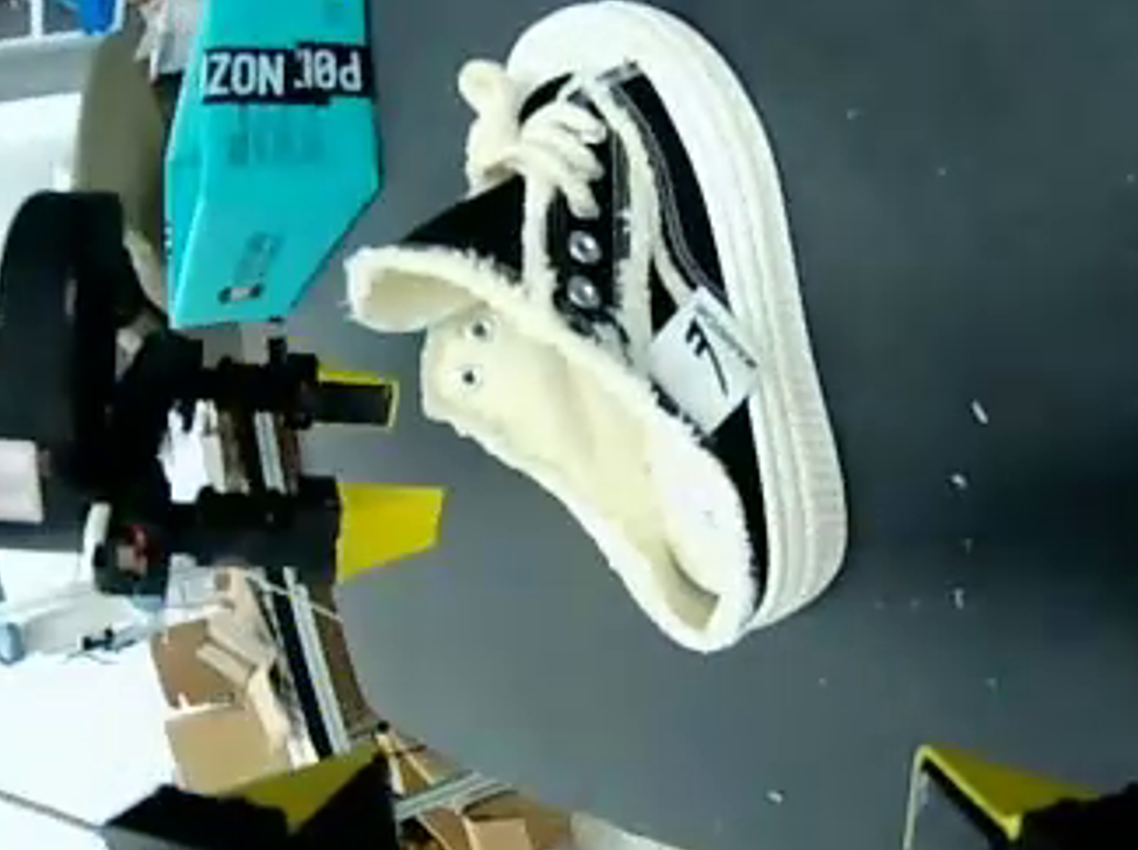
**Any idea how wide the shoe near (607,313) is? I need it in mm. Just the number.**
136

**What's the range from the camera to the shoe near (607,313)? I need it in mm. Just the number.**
211

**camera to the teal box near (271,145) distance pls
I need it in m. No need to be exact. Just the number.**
0.46

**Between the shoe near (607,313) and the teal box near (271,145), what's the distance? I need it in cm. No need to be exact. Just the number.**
42

